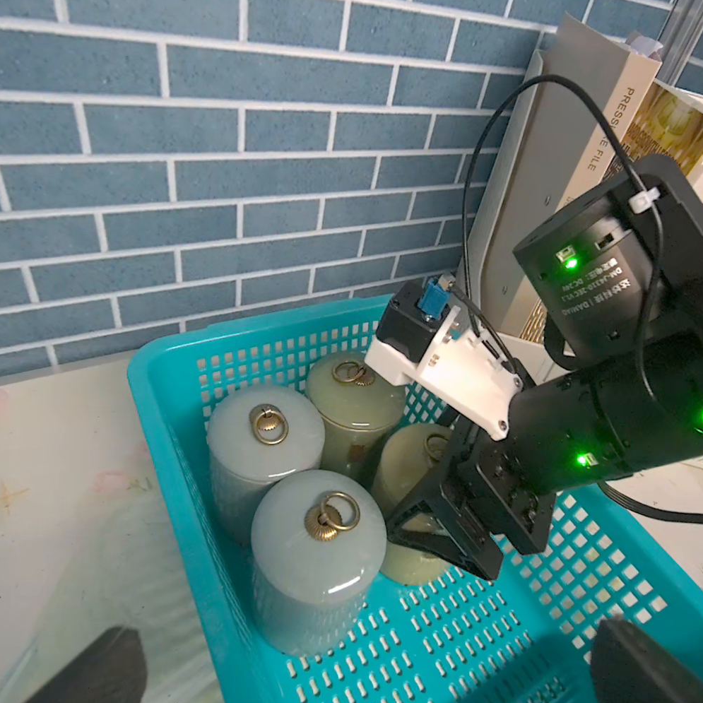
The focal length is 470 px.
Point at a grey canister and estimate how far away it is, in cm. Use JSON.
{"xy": [318, 535], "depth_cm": 27.0}
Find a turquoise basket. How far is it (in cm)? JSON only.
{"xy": [460, 671], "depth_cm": 32.5}
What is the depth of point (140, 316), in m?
0.488
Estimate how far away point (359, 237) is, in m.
0.565
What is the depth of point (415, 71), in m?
0.469
